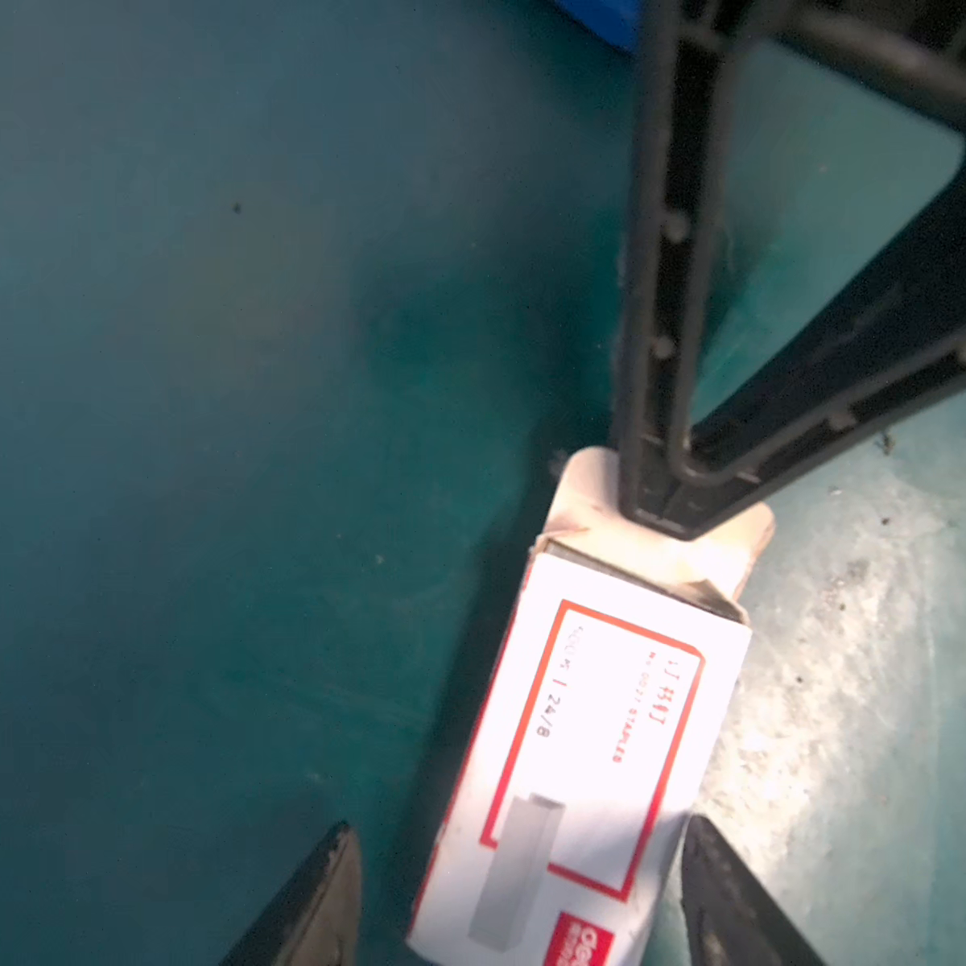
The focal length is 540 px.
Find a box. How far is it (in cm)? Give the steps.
Location: (628, 632)
Edge pixels: (488, 695), (705, 767)
Span in pixels = √((705 − 488)² + (767 − 695)²) = 229 px
True span ≈ 3.6 cm
Distance = focal length × true span ÷ span in pixels = 540 × 3.6 ÷ 229 = 8.5 cm
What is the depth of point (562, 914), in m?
0.088
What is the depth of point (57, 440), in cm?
11.2
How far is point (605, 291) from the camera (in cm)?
11.5
